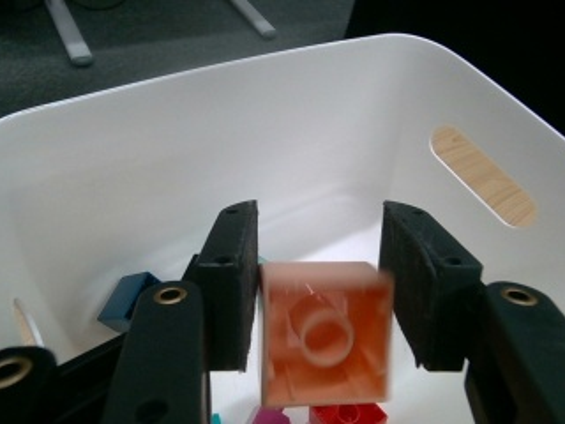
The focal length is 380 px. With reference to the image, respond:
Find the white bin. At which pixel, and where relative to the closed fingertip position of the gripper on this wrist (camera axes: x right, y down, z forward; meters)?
(175, 149), offset (-0.065, -0.040, 0.085)

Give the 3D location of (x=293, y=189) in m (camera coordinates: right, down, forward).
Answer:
(0.009, -0.017, 0.300)

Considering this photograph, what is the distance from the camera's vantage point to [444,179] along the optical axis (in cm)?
26.6

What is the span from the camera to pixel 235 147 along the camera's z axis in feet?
0.741

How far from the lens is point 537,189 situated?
0.217 m

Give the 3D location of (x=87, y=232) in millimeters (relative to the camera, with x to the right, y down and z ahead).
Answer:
(-103, 11, 202)

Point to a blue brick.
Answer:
(128,297)

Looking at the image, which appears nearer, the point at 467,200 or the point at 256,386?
the point at 256,386

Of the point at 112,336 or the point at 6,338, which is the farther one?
the point at 112,336

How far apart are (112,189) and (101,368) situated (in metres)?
0.143

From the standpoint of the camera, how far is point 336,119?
0.261 metres

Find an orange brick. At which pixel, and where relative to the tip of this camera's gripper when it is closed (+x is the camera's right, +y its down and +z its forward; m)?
(327,338), offset (0.000, 0.021, -0.028)

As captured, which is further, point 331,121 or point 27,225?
point 331,121

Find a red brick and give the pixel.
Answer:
[350, 416]

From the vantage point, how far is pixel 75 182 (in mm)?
175

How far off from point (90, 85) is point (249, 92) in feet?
4.271

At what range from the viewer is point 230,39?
159.5 centimetres

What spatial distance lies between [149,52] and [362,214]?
4.578 feet

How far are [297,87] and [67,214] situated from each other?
13.7 centimetres

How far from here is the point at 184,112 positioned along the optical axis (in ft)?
0.603

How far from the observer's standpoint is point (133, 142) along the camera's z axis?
0.588 ft
